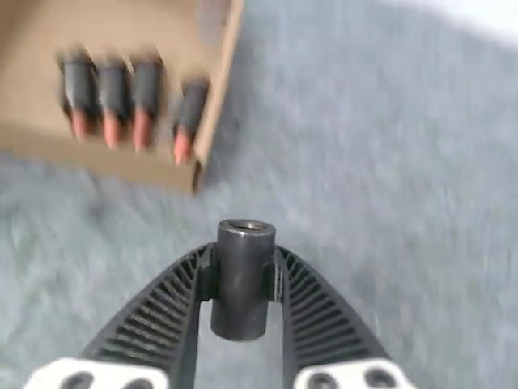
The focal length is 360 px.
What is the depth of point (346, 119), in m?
0.29
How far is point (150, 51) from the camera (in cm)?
28.0
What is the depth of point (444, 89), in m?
0.33
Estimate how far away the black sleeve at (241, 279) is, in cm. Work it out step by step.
Actual size ~ 1.8 cm
Endpoints: (219, 278), (273, 282)
Apparent size = sqrt((273 - 219)**2 + (282 - 278)**2) = 54 px
Depth = focal length * actual size / apparent size = 360 * 1.8 / 54 = 12.0 cm
